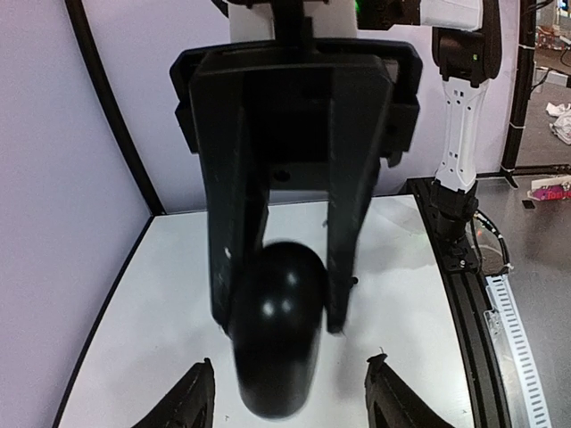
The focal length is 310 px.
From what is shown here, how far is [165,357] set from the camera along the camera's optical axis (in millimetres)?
488

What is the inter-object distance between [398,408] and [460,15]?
37.4 cm

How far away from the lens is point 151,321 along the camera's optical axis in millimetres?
554

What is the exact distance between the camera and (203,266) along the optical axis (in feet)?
2.132

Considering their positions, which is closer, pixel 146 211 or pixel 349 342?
pixel 349 342

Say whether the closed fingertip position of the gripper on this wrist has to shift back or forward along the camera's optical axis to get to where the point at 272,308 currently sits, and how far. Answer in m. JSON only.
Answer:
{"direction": "back", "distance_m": 0.018}

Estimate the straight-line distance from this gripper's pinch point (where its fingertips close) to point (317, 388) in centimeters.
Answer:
37.7

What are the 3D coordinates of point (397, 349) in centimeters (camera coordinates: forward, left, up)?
(42.4, -18.6, -20.9)

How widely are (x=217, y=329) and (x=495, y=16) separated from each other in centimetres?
64.9

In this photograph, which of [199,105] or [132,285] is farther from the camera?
[132,285]

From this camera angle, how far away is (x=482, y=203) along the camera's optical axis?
61.2cm

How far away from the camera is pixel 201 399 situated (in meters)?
0.082

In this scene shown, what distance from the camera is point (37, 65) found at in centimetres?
43.9

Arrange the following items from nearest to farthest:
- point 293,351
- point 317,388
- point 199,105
point 293,351, point 199,105, point 317,388

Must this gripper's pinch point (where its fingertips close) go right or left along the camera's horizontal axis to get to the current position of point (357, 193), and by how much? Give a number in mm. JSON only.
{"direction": "right", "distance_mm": 19}

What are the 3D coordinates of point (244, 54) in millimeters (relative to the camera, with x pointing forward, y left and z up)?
(107, 13, 62)

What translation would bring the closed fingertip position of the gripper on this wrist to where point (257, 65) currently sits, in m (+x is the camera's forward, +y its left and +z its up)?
(0.006, 0.010, 0.106)

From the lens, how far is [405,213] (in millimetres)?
647

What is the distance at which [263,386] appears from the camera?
0.078 metres

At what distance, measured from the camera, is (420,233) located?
0.595 metres

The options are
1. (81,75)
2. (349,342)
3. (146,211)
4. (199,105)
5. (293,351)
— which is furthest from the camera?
(146,211)

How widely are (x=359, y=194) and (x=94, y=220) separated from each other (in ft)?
2.333

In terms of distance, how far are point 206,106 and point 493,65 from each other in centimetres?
39.9

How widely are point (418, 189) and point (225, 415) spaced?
25.40 inches

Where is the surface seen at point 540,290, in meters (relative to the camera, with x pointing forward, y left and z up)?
(0.411, -0.484, -0.138)

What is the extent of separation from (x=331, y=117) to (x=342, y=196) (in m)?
0.026
